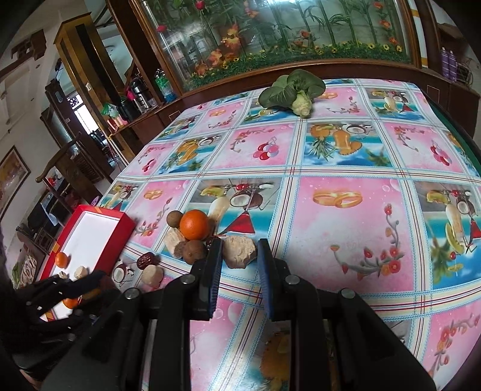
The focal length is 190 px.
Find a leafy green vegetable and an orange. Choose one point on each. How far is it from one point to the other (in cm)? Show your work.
Leafy green vegetable: at (292, 90), depth ≈ 29.4 cm
Orange: at (194, 225), depth ≈ 18.2 cm
Offset across the image ≈ 27.0 cm
Depth offset = 29.4 - 18.2 = 11.2 cm
Straight-line distance = √(offset across the image² + depth offset²) = √(27.0² + 11.2²) = 29.2 cm
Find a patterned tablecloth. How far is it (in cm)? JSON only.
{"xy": [346, 241], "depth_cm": 14.1}
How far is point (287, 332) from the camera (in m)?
0.11
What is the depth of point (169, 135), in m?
0.50
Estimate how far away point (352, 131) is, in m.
0.24
